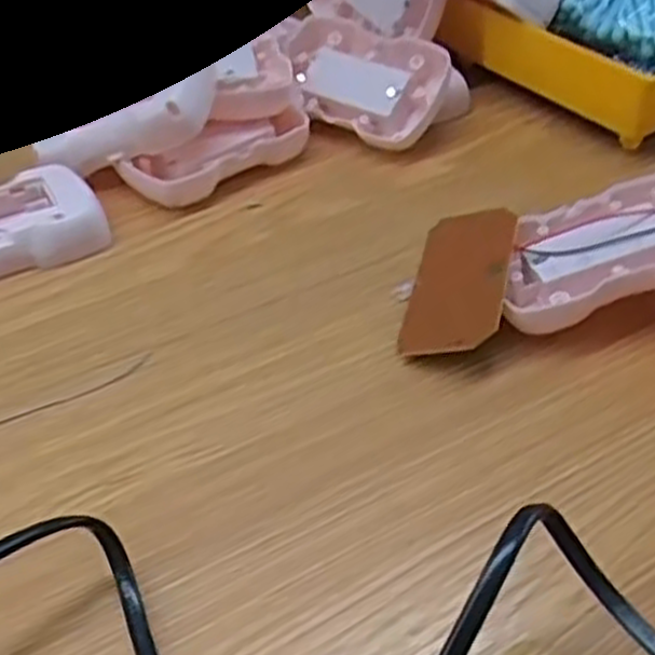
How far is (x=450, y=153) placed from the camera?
41.4cm

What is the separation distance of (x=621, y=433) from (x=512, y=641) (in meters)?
0.090

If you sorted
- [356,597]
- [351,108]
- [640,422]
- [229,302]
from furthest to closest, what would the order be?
1. [351,108]
2. [229,302]
3. [640,422]
4. [356,597]

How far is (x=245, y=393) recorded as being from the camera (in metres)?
0.301

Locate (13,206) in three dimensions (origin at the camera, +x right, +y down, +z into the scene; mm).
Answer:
(-133, -51, 367)

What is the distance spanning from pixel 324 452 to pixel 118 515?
6.8 centimetres

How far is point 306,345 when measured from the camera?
320 millimetres

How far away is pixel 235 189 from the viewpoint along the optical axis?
1.296ft

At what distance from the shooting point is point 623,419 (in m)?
0.289

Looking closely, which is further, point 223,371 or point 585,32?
point 585,32

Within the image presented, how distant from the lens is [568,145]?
1.377ft

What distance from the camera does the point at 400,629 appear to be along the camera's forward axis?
0.230 metres

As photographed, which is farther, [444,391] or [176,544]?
[444,391]

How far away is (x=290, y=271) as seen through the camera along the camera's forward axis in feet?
1.152

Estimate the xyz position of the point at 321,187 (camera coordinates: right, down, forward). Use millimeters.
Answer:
(-3, -64, 393)

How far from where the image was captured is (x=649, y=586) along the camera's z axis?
24.3 cm

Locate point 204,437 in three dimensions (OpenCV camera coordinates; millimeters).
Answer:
(-41, 37, 285)

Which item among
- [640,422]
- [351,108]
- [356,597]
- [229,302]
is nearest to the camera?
[356,597]

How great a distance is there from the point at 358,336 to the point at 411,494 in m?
0.075

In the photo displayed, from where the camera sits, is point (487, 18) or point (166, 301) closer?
point (166, 301)

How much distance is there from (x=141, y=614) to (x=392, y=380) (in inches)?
4.73

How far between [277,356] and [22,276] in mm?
113

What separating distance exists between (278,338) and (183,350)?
35 mm
